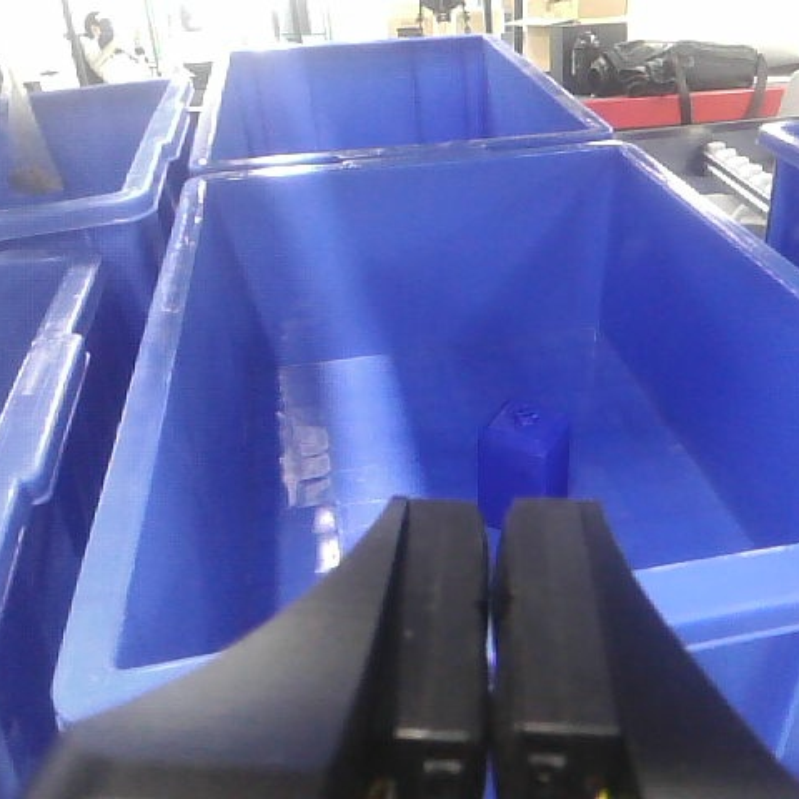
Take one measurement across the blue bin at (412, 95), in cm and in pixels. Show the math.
Physical size ~ 34.6 cm
Opposite edges: (202, 113), (556, 84)
Apparent size = sqrt((556 - 202)**2 + (113 - 84)**2) = 355 px
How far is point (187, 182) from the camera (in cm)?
61.9
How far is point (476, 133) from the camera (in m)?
1.099
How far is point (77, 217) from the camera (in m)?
0.513
